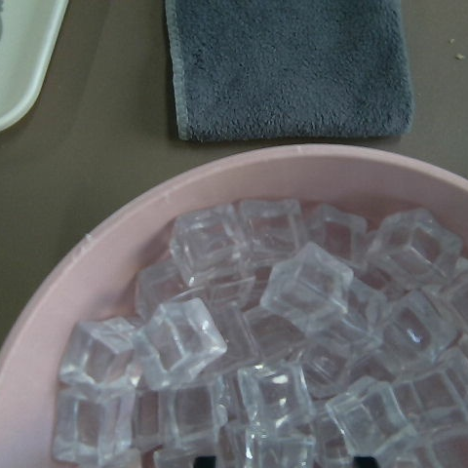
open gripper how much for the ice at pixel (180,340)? Approx. 3.0 centimeters.
